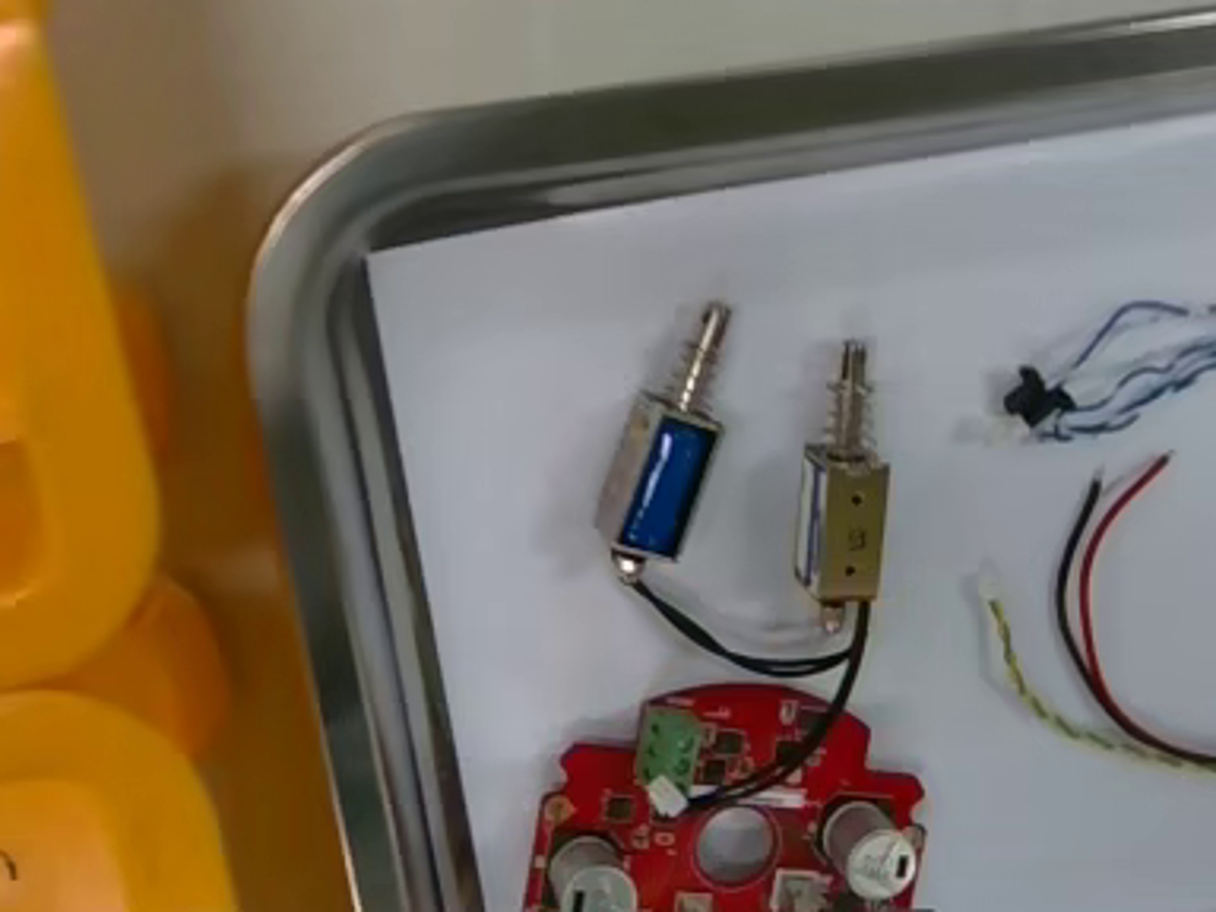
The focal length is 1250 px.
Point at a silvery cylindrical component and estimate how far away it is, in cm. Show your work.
Location: (590, 888)
Edges: (559, 905), (624, 872)
Apparent size = sqrt((624 - 559)^2 + (905 - 872)^2) = 73 px
True size ≈ 1.5 cm
Distance = focal length * true size / apparent size = 1250 * 1.5 / 73 = 25.7 cm
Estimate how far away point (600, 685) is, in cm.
27.0
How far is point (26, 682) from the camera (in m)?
0.18
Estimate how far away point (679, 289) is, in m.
0.25
